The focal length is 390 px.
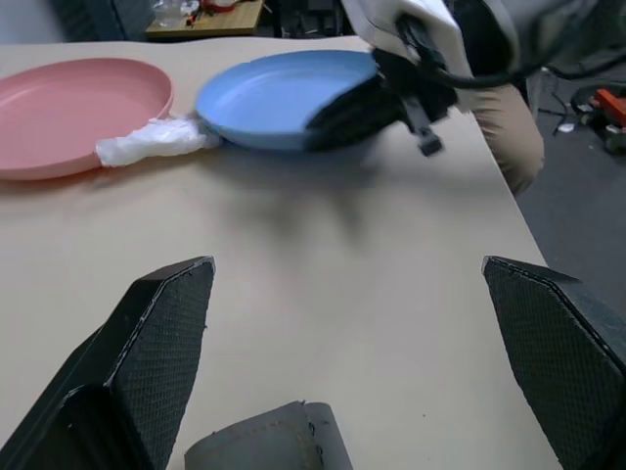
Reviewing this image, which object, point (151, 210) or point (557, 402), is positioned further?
point (151, 210)

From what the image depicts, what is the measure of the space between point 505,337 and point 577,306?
0.027 metres

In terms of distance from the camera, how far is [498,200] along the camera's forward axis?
0.921 ft

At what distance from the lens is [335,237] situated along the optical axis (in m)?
0.258

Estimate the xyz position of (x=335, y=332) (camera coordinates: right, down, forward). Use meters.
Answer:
(0.013, 0.052, 0.209)

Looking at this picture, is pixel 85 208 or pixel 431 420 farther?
pixel 85 208

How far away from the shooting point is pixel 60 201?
0.973ft

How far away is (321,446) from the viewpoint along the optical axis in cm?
14.1

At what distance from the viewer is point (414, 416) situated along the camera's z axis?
178mm

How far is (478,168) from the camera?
306mm

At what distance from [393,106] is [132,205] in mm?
203

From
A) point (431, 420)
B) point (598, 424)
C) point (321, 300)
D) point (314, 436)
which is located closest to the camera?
point (598, 424)

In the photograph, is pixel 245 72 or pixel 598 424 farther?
pixel 245 72

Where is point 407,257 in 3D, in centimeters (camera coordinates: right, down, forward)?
(6.0, 1.3, 24.4)

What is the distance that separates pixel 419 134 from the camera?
0.241 metres

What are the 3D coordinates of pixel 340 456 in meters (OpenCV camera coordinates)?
(0.011, 0.084, 0.145)

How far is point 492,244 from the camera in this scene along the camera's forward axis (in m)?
0.251

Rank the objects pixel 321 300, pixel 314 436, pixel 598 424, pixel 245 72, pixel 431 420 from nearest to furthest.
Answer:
1. pixel 598 424
2. pixel 314 436
3. pixel 431 420
4. pixel 321 300
5. pixel 245 72

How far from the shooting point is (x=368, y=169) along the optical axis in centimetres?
30.5

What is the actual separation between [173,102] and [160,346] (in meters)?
0.382

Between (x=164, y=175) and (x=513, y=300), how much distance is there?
286 millimetres

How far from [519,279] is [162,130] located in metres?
0.310

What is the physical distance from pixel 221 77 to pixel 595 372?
38.8cm
